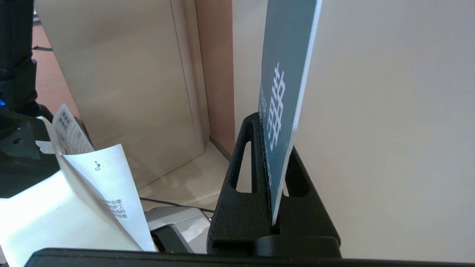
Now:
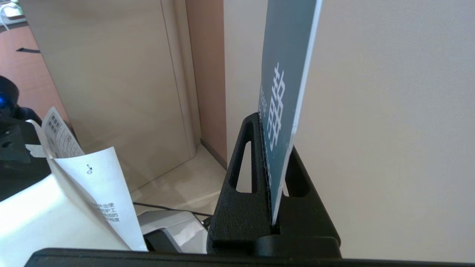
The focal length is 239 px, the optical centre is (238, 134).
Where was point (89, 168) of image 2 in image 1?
[97, 165]
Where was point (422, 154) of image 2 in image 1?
[437, 153]
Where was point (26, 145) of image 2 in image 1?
[36, 141]
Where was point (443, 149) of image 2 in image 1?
[460, 149]
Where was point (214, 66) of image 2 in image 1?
[223, 63]
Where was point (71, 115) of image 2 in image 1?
[82, 112]
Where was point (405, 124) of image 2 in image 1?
[420, 122]
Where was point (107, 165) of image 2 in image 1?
[115, 162]
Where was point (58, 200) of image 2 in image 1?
[66, 196]
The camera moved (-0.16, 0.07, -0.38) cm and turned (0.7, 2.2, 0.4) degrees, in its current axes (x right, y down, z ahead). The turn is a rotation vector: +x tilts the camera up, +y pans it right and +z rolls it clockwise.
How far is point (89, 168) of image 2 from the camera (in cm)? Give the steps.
In image 1: (97, 165)
Lens distortion: small
Corrected for the turn = (97, 165) rotated by (-0.7, -2.2, -0.4) degrees = (84, 170)
Disparity in x = 84 - 89 = -5 px, too small to triangulate
Estimated depth: about 22.5 cm
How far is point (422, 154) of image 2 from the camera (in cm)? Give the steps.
In image 1: (437, 153)
Lens distortion: small
Corrected for the turn = (437, 153) rotated by (-0.7, -2.2, -0.4) degrees = (422, 154)
Disparity in x = 422 - 422 = 0 px, too small to triangulate
Estimated depth: about 36.8 cm
